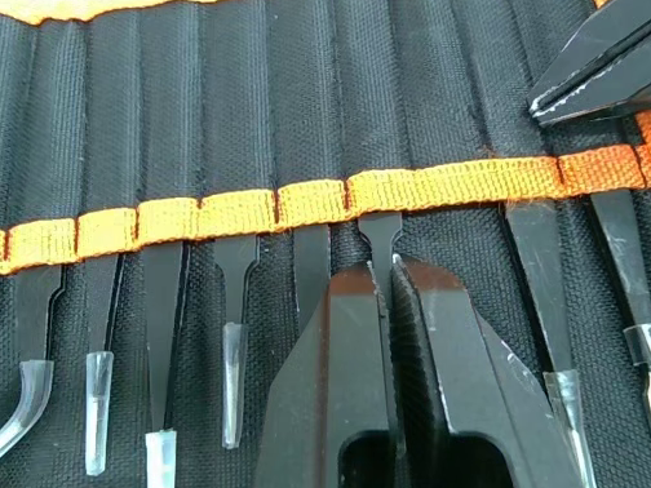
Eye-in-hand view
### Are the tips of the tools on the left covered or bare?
covered with clear sleeves

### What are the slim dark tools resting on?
They are resting on a black fabric tool holder.

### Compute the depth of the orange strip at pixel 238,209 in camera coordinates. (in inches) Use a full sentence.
Relative to the camera, the orange strip at pixel 238,209 sits at a depth of 4.5 inches.

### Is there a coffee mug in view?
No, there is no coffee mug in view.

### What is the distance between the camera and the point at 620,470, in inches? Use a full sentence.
From the lens, the point at 620,470 is about 3.7 inches away.

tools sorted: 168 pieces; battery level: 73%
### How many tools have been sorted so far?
So far, 168 pieces have been sorted.

